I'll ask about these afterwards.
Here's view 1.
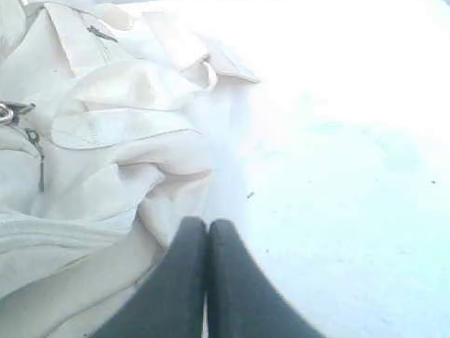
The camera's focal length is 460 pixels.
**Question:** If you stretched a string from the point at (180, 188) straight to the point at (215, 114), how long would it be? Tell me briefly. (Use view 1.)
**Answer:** Close to 12.7 cm.

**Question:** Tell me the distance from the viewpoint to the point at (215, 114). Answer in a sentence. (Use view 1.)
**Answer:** It's 44.3 cm away.

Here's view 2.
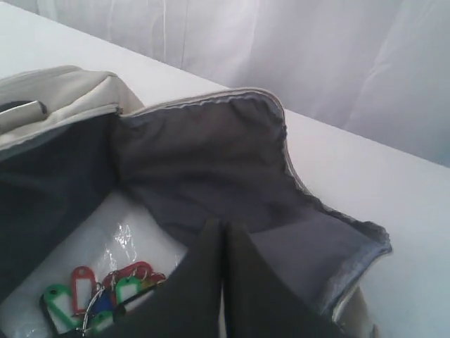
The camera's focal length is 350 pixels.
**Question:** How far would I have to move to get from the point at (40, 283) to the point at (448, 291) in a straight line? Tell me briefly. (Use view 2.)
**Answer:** Approximately 46.8 cm.

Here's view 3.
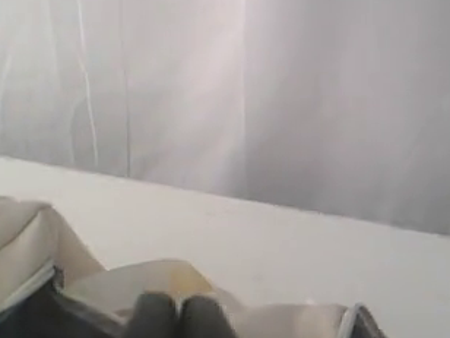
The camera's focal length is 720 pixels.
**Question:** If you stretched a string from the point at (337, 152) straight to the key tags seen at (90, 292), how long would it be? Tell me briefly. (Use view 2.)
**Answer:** Estimated: 45.9 cm.

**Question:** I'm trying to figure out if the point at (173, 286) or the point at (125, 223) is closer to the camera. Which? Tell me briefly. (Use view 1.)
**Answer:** the point at (173, 286)

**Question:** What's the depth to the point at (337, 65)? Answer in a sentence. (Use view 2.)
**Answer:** The point at (337, 65) sits about 70.3 cm away.

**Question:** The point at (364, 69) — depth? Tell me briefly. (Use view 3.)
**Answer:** Roughly 81.2 cm from the viewpoint.

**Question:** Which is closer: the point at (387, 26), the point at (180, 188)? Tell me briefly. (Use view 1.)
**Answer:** The point at (180, 188), I think.

